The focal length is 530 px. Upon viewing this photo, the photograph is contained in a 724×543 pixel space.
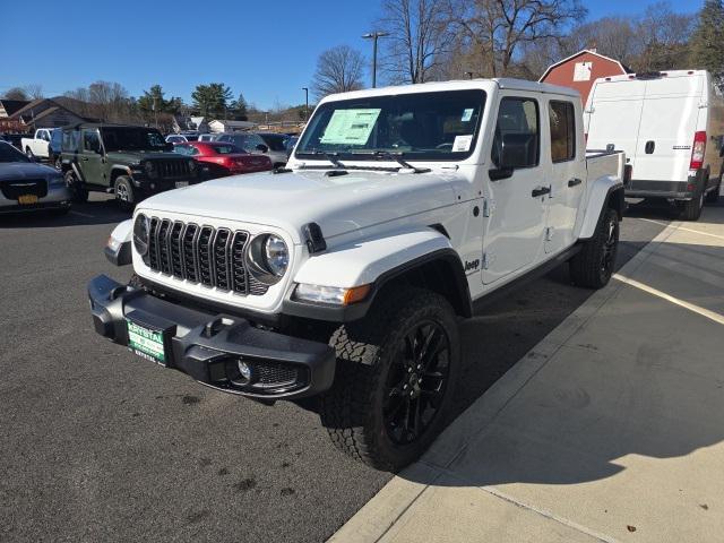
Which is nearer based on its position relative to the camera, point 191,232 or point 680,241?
point 191,232

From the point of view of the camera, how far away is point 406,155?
349 cm

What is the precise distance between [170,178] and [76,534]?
957cm

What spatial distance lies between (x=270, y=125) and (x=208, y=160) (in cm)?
6771

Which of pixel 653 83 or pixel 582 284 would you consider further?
pixel 653 83

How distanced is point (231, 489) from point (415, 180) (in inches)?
73.7

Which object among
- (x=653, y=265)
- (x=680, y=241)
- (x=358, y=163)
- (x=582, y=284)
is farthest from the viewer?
(x=680, y=241)

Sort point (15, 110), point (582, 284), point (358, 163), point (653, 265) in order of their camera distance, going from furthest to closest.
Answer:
point (15, 110), point (653, 265), point (582, 284), point (358, 163)

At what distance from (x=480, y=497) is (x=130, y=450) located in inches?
70.9

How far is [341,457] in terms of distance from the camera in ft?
9.05

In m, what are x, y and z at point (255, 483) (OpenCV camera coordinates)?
(-0.52, 1.02, 2.55)

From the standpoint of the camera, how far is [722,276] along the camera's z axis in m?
6.35

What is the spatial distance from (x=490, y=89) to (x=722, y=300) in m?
3.74

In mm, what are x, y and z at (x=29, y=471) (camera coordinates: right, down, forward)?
(-1639, 986, 2611)

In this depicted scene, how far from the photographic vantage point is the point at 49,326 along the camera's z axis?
14.8 ft

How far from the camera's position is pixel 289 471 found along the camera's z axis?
8.67 feet

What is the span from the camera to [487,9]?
39062 mm

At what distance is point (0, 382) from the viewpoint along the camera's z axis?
3516 mm

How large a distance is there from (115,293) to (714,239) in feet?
30.2

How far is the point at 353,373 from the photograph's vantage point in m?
2.33

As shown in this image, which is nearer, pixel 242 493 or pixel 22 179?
pixel 242 493

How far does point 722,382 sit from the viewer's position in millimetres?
3547

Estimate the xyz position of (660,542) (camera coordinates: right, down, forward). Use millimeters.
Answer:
(1226, 1115, 2176)
